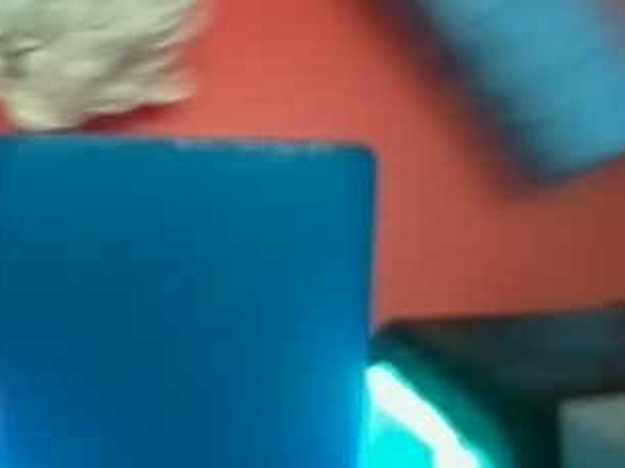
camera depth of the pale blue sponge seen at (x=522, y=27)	5.2 inches
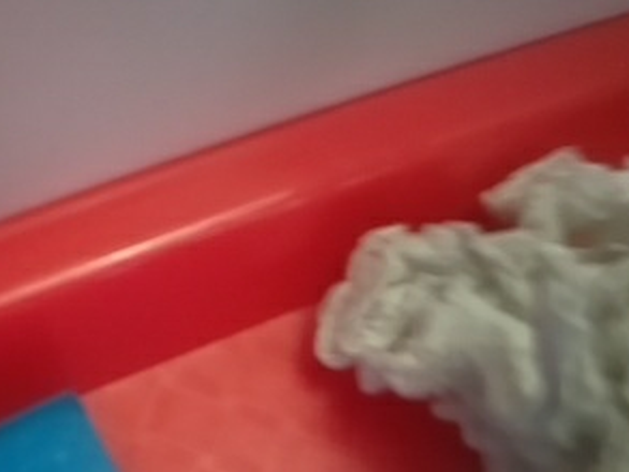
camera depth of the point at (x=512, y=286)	3.1 inches
